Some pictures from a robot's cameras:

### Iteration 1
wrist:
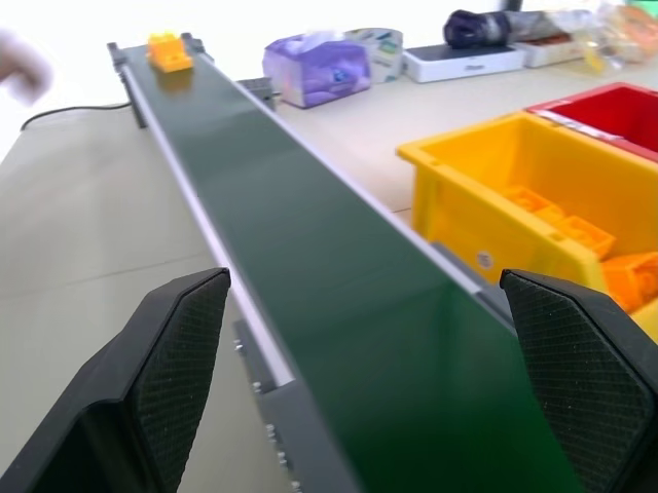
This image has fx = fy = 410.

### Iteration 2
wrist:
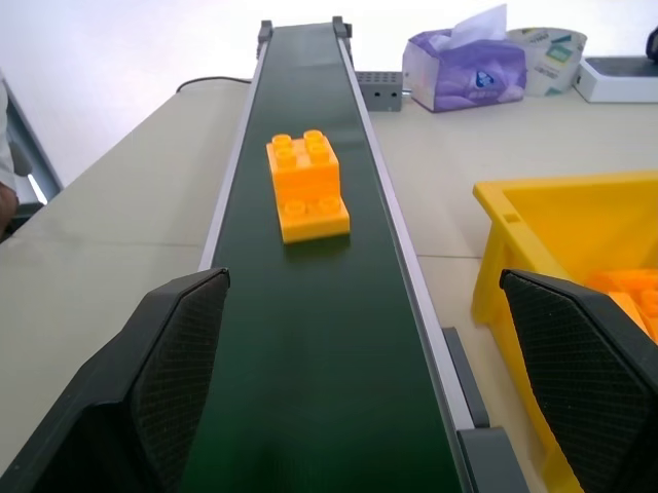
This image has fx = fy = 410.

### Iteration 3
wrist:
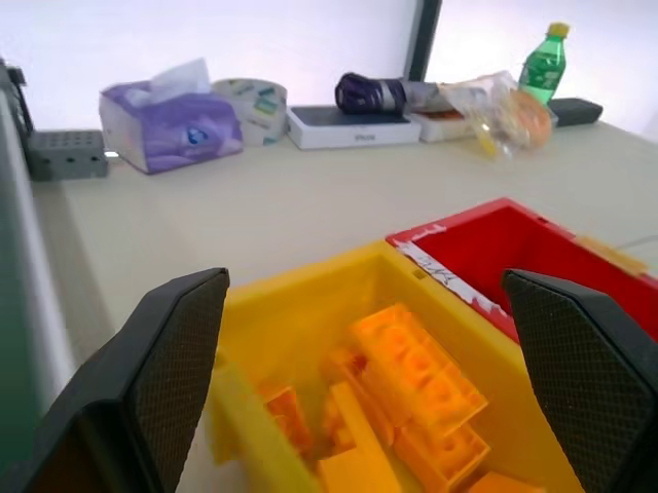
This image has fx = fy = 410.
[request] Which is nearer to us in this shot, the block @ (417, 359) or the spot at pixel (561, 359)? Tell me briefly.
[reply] Pretty sure it's the spot at pixel (561, 359).
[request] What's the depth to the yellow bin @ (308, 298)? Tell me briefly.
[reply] Approximately 20.3 centimetres.
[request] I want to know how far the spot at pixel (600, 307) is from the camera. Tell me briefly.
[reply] 7.2 centimetres or so.
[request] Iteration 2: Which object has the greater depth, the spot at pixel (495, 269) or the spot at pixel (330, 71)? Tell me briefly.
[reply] The spot at pixel (330, 71) is deeper.
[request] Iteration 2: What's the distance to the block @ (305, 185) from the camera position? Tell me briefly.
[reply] Close to 19.0 centimetres.
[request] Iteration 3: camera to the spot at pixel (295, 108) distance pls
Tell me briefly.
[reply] Maybe 56.6 centimetres.
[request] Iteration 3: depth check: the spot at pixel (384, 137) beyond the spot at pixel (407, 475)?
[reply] yes
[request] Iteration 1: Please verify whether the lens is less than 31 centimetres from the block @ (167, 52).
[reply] no
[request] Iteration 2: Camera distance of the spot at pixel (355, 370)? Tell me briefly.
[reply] 13.4 centimetres from the camera.
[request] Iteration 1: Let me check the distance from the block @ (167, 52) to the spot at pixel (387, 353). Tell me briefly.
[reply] Around 45.8 centimetres.
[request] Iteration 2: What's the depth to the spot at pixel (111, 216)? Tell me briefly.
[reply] 34.9 centimetres.
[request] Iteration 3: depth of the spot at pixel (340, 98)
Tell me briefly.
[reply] Estimated at 57.1 centimetres.
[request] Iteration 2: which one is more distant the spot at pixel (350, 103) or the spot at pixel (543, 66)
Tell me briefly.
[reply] The farther one is the spot at pixel (543, 66).
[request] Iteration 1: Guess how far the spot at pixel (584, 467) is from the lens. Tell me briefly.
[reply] Approximately 6.9 centimetres.
